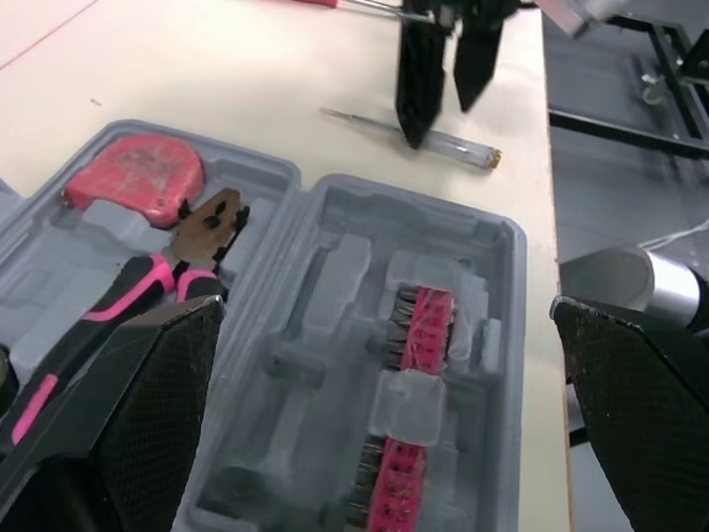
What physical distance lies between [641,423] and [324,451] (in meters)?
0.138

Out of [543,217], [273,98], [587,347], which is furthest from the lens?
[273,98]

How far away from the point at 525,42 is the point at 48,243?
43.7cm

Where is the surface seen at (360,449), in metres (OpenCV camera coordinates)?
(0.002, 0.073, 0.191)

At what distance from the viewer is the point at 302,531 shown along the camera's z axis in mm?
172

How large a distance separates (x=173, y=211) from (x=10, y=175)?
4.02 inches

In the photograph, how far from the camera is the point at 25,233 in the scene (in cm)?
22.6

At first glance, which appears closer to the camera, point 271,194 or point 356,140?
point 271,194

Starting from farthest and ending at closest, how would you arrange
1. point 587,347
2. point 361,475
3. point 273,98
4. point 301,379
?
1. point 273,98
2. point 301,379
3. point 361,475
4. point 587,347

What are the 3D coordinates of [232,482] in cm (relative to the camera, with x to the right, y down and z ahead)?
(-4.5, 7.9, 17.5)

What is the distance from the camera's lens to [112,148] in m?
0.264

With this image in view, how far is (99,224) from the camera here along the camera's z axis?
9.35 inches

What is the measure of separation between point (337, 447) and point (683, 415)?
0.146 m

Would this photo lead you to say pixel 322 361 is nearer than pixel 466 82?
Yes

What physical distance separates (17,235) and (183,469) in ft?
0.667

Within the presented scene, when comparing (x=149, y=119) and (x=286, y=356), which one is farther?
(x=149, y=119)

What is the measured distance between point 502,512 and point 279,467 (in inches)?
3.29

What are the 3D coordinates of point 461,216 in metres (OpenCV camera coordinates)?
(0.059, -0.027, 0.270)

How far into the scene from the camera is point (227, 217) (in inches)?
9.77

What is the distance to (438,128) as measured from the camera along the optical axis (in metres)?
0.355

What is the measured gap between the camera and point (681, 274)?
0.360 metres

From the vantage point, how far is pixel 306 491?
0.590 ft

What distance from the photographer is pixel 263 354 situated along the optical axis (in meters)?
0.205
